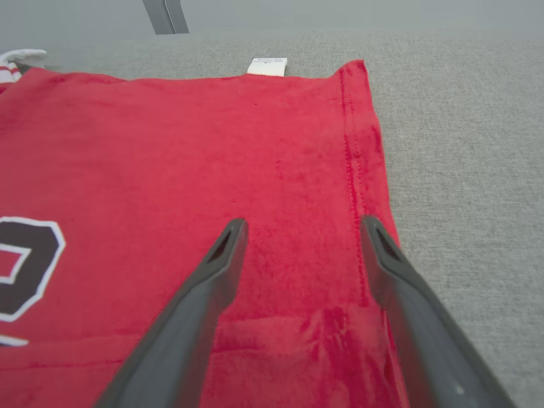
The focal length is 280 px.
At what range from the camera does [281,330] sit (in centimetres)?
10.0

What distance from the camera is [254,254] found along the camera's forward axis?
118 mm

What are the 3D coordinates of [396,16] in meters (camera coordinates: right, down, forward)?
(0.246, -0.373, 0.529)

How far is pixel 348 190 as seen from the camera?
133 millimetres

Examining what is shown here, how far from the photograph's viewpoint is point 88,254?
4.93 inches

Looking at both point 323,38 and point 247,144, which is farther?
point 323,38

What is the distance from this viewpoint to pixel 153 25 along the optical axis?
60.4 cm

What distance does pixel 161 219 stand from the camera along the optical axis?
133 millimetres

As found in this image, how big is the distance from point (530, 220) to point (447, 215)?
3.8 centimetres

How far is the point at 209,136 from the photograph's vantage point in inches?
6.52

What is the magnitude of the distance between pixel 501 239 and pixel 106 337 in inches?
6.51

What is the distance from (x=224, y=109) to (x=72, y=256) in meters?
0.114

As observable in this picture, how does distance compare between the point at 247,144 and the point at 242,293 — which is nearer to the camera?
the point at 242,293

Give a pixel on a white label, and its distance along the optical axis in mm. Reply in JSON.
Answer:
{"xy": [267, 66], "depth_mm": 205}

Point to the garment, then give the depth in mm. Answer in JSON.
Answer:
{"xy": [156, 141], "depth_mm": 164}

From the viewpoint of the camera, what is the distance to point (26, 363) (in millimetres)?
102

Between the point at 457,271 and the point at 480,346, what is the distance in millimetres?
28

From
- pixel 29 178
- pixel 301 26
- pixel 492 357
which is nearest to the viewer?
pixel 492 357

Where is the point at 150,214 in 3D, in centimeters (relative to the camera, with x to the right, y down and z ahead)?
(-5.6, 0.5, 13.5)
